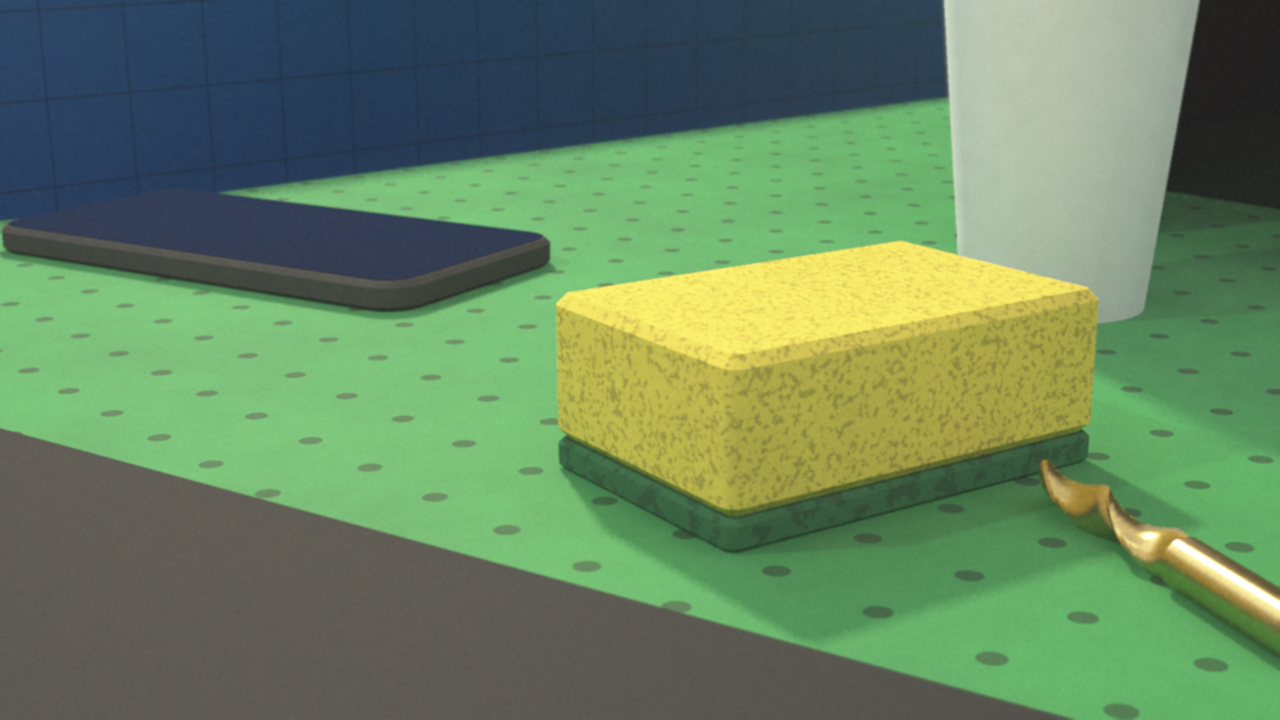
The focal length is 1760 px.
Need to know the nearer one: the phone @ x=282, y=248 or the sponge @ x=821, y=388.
The sponge

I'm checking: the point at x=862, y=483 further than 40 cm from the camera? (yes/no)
No

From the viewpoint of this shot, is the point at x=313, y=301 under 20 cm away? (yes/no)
No

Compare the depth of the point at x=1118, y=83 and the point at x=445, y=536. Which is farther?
The point at x=1118, y=83

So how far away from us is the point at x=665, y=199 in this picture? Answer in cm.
Around 59.9 cm

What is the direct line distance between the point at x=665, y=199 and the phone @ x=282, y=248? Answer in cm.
Around 15.9 cm

